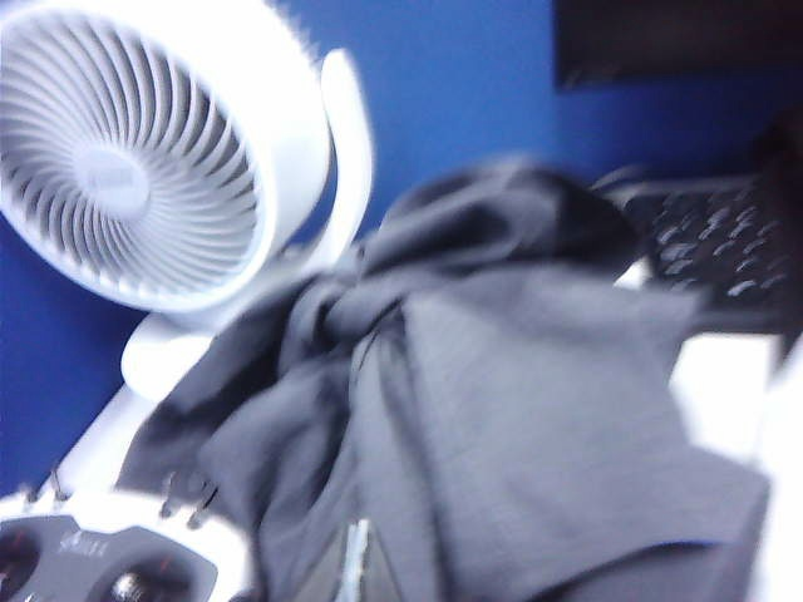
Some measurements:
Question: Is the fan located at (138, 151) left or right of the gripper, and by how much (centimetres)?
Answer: left 16.1 cm

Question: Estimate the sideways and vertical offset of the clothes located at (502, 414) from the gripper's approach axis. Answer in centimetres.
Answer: right 4.1 cm, then down 5.8 cm

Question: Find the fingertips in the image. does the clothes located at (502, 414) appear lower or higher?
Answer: higher

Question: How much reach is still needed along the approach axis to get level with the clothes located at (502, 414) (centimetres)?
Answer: 9.9 cm

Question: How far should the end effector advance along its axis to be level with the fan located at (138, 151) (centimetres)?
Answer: 28.6 cm

